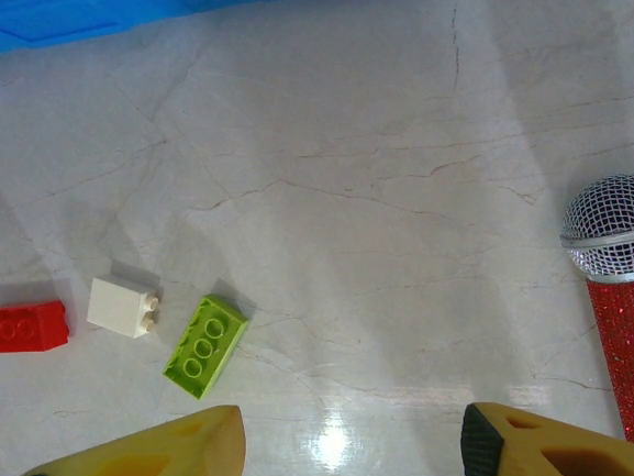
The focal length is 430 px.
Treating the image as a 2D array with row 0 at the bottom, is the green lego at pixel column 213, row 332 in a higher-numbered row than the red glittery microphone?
no
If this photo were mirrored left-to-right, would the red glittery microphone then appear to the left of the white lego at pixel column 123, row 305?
yes
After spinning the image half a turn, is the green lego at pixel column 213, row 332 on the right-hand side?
yes
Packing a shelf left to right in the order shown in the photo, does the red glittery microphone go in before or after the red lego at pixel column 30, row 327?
after
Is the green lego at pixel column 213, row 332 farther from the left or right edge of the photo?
right
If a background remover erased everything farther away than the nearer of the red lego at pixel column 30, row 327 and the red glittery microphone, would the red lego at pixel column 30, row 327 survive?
no
